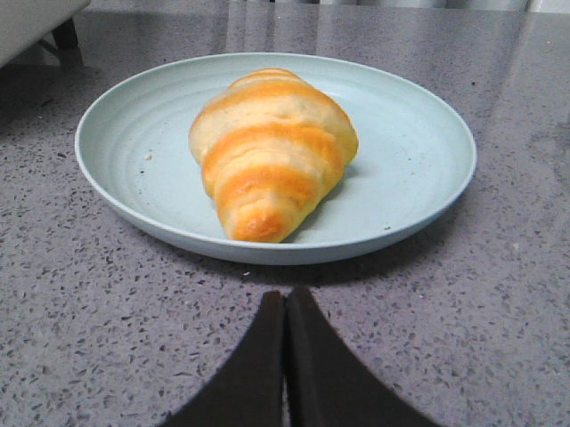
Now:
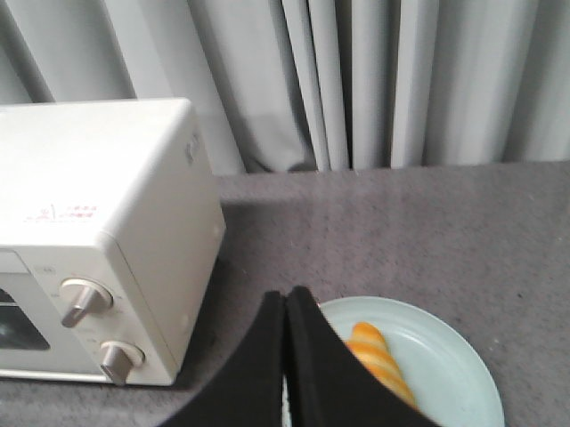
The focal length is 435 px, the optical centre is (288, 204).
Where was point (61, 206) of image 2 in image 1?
out of view
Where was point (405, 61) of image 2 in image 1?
out of view
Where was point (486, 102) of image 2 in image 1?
out of view
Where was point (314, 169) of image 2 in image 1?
[227, 2]
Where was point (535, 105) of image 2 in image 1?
out of view
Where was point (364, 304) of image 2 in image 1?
[277, 62]
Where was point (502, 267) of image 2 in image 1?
[450, 66]
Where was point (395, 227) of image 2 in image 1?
[323, 37]
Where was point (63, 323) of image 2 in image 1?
out of view
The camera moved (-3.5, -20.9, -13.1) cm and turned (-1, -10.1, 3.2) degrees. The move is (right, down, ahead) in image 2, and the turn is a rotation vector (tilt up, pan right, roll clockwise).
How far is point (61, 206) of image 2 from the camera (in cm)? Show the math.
In image 1: out of view, so can't triangulate
Depth by eye: about 31.9 cm
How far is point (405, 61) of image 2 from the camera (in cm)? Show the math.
In image 1: out of view, so can't triangulate
Depth by eye: about 57.3 cm
